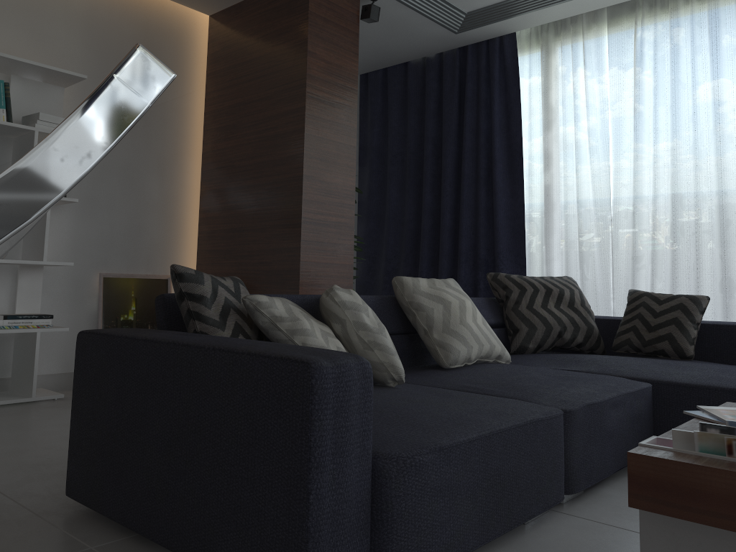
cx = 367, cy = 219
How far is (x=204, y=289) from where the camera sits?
5.90ft

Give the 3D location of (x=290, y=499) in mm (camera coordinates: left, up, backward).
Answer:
(147, -533, -1207)

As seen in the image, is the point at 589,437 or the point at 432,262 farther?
the point at 432,262

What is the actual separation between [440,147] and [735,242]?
7.33 feet

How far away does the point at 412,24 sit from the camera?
462 cm

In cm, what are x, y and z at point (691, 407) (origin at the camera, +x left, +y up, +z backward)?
(-125, -72, -244)

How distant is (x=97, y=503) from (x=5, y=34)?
9.78 ft

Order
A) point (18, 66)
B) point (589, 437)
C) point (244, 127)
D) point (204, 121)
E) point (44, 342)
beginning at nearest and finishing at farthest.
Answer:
point (589, 437) < point (18, 66) < point (44, 342) < point (244, 127) < point (204, 121)

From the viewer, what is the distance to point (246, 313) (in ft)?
6.38

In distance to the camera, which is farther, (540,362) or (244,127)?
(244,127)

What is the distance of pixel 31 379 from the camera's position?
11.0ft

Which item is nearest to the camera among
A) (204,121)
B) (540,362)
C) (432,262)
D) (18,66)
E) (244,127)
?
(540,362)

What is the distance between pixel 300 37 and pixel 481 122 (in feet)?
5.44

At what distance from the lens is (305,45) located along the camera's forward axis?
382 cm

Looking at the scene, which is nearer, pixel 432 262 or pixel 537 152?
pixel 537 152

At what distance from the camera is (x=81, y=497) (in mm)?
1742

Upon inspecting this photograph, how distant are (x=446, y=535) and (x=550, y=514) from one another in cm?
59

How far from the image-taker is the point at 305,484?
1.19 metres

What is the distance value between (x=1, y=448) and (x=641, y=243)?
362 cm

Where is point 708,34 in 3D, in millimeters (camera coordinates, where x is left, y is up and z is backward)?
(-2101, 1139, -3919)

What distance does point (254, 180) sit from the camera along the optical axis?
4011 millimetres

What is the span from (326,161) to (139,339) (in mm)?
2365

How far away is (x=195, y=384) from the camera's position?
144 centimetres
